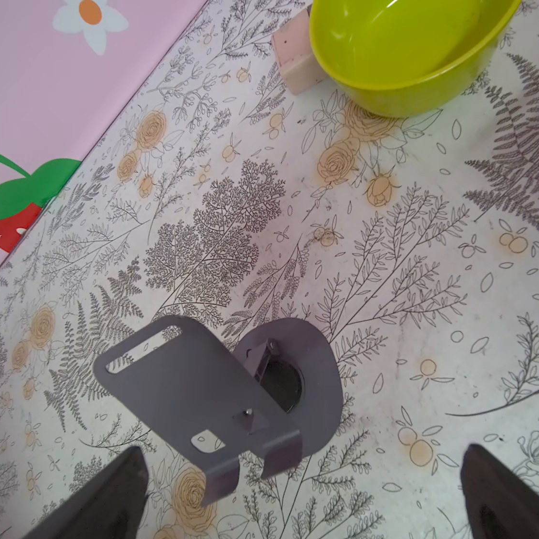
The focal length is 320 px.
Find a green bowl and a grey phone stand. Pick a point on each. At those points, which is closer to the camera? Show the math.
Green bowl: at (404, 53), depth ~ 21.2 cm
Grey phone stand: at (263, 393), depth ~ 14.0 cm
Compare the depths: 14.0 < 21.2
Answer: grey phone stand
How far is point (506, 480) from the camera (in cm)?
7.6
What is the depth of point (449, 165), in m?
0.198
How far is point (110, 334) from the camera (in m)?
0.289
